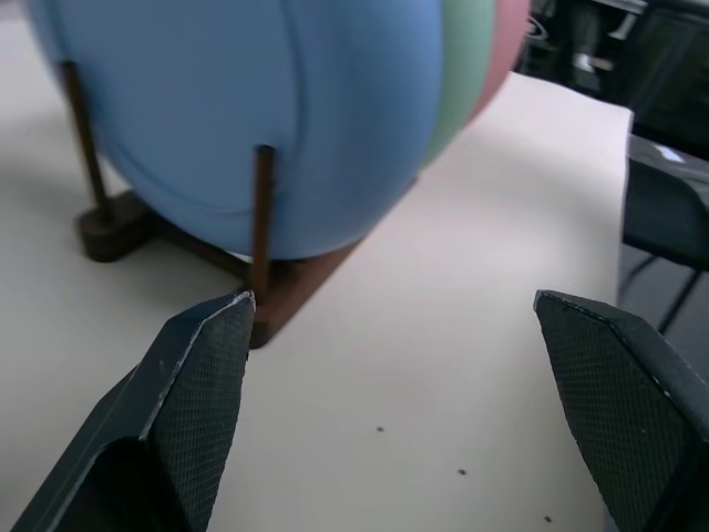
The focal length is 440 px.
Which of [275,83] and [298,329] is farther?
[298,329]

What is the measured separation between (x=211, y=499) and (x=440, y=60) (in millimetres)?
140

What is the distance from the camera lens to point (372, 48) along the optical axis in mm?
126

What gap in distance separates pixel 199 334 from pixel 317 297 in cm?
16.8

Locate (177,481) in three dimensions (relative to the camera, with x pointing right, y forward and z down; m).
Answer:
(-0.025, 0.061, 0.030)

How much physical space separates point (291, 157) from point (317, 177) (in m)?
0.011

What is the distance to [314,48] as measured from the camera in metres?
0.127

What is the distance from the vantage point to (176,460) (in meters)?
0.061

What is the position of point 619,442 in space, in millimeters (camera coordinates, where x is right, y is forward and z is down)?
(43, 70, 29)

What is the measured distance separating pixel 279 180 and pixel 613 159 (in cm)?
45.6

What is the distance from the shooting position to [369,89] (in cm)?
13.3

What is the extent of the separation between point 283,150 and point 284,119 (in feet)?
0.037

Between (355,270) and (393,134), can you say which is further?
(355,270)

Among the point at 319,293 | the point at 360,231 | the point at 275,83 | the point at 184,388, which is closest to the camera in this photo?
the point at 184,388

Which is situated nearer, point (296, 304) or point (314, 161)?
point (314, 161)

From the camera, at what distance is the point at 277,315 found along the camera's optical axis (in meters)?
0.209

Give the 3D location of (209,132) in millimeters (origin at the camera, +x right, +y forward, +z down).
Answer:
(-55, 165, -51)

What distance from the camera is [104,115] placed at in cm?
19.0

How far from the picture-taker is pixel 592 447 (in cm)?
7.9

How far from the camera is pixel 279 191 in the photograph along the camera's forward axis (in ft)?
0.544

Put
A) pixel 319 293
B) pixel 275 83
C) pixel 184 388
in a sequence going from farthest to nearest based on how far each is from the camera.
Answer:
pixel 319 293
pixel 275 83
pixel 184 388

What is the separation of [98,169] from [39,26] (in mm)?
61

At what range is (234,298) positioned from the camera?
0.091 metres
